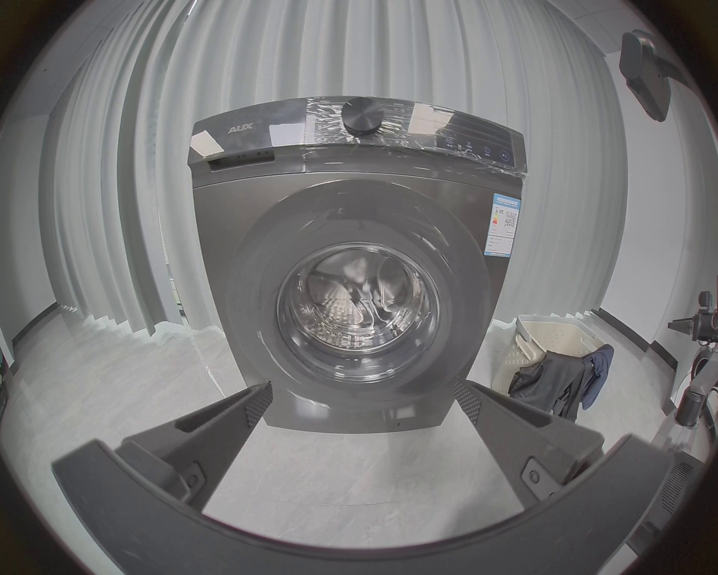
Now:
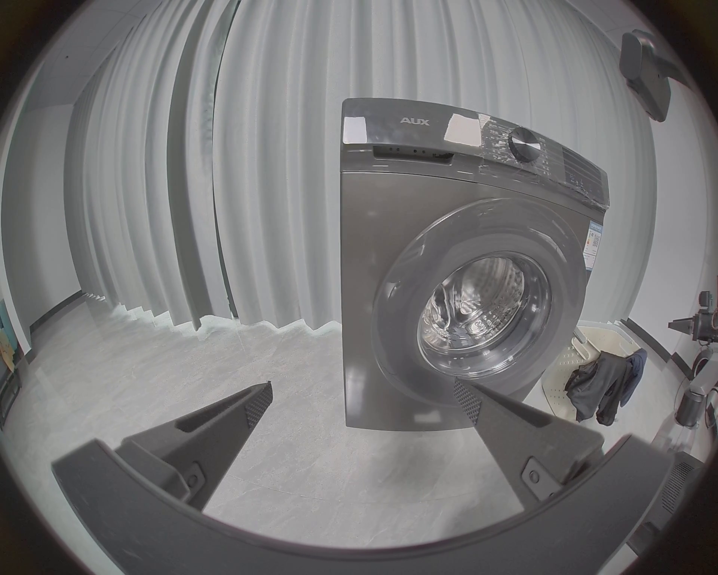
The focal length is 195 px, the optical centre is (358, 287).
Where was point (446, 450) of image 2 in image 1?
[367, 454]
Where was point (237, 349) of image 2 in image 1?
[185, 353]
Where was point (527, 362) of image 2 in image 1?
[426, 366]
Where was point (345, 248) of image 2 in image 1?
[204, 255]
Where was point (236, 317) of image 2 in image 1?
[187, 322]
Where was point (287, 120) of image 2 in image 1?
hidden
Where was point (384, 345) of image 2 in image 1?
[250, 344]
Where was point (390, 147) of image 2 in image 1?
[220, 158]
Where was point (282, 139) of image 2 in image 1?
hidden
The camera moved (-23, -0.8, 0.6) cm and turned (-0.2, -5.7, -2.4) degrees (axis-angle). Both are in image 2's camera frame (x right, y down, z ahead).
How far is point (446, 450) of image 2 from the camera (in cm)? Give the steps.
In image 1: (367, 454)
Lens distortion: too large to triangulate
Estimated depth ≈ 47.7 cm
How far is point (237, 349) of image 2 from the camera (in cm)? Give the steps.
In image 1: (185, 353)
Lens distortion: too large to triangulate
Estimated depth ≈ 87.7 cm
